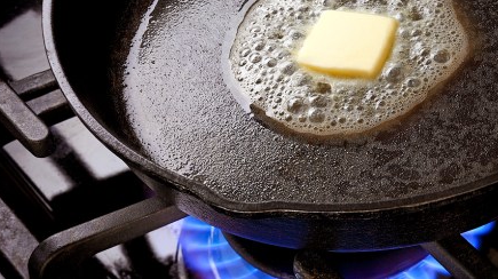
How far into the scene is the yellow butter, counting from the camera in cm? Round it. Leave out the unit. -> 54
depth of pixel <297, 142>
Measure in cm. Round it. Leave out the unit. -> 51
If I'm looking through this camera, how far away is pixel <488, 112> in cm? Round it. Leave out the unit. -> 52
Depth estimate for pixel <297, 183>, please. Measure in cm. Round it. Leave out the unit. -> 50
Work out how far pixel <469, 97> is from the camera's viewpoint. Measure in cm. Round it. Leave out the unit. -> 52
